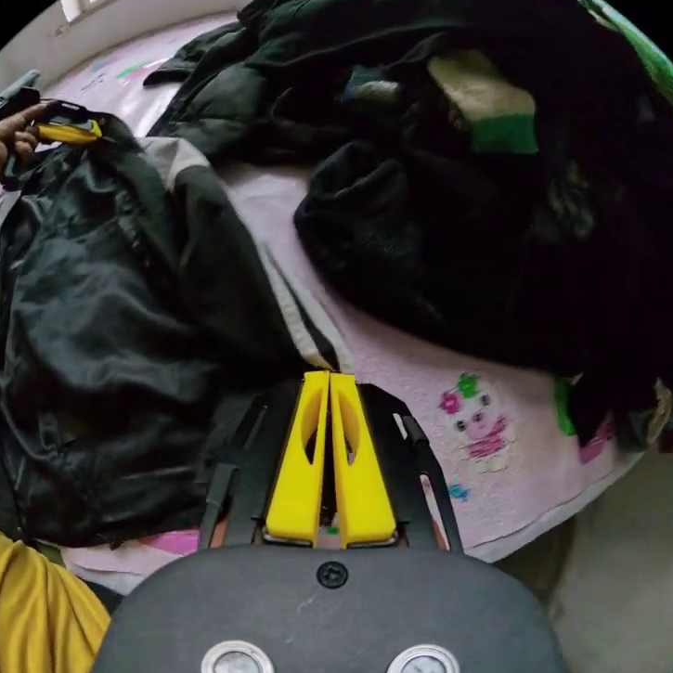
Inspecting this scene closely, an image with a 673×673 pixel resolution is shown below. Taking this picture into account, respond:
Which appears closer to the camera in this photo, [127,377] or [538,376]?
[127,377]

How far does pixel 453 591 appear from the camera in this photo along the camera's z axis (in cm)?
3.3

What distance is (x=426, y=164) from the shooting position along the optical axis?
0.250 m

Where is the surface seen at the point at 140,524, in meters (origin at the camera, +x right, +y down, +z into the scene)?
(-0.240, 0.218, 0.205)

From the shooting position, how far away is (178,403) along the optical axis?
0.249 meters

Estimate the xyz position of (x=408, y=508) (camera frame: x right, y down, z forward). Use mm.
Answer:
(20, 44, 57)

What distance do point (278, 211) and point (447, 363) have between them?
0.311 metres

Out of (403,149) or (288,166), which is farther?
(288,166)

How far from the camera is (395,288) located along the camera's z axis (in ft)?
0.921

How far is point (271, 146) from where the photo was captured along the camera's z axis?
12.81 inches

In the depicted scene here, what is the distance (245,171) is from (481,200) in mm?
333

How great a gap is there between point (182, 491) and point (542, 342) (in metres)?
0.500

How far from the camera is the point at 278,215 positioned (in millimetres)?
341

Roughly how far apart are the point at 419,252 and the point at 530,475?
37.5 centimetres

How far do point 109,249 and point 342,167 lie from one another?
0.316 meters

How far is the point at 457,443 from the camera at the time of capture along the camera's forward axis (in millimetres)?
301

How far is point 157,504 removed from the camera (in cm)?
21.4

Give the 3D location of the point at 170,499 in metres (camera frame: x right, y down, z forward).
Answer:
(-0.192, 0.181, 0.222)

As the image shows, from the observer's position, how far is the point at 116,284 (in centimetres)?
25.4

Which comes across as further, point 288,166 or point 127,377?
point 288,166

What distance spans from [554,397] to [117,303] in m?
0.670
